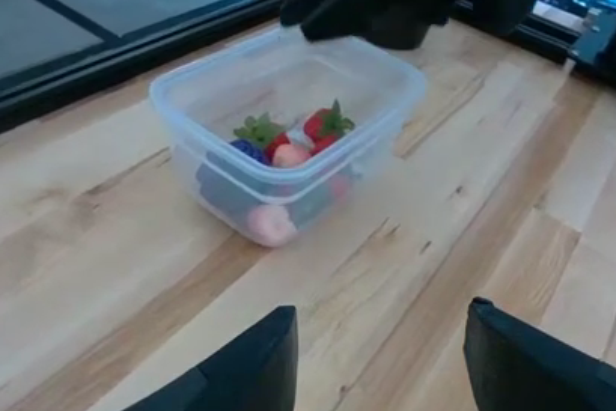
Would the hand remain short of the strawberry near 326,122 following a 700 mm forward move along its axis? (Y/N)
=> N.
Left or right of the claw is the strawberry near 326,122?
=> Left.
